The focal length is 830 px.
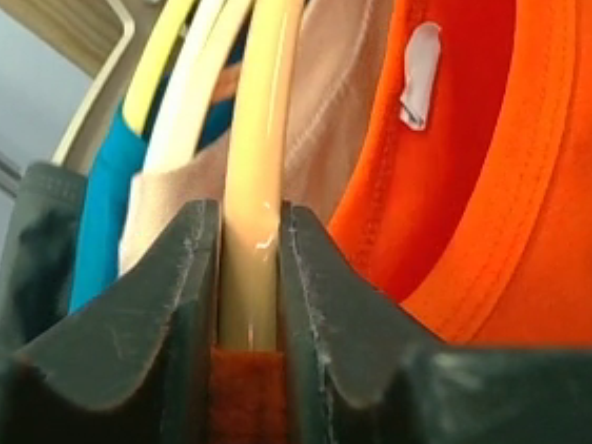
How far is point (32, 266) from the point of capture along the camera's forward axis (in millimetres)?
294

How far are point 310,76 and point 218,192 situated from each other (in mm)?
54

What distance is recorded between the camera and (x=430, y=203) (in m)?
0.197

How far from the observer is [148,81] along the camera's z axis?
28.9 centimetres

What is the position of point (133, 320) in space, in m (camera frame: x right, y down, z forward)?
(-0.018, 0.011, 0.091)

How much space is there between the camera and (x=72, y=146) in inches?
12.35

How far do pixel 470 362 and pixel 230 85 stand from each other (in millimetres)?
239

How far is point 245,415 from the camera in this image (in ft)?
0.365

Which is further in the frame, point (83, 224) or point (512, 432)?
point (83, 224)

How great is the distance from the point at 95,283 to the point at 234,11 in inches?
3.99

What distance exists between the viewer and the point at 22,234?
29.5cm

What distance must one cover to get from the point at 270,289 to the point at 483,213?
68 millimetres

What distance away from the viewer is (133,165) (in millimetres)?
278

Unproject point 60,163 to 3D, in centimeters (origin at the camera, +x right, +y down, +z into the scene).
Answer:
(-8.9, -2.2, 30.9)

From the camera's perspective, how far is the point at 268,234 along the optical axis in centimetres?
13.0

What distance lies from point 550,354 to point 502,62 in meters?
0.189

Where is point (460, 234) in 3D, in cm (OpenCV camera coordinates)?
(3.4, 0.2, 17.5)

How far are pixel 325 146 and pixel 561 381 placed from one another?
24.4 cm

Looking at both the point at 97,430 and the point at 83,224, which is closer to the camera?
the point at 97,430

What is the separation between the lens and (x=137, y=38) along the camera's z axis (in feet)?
1.130
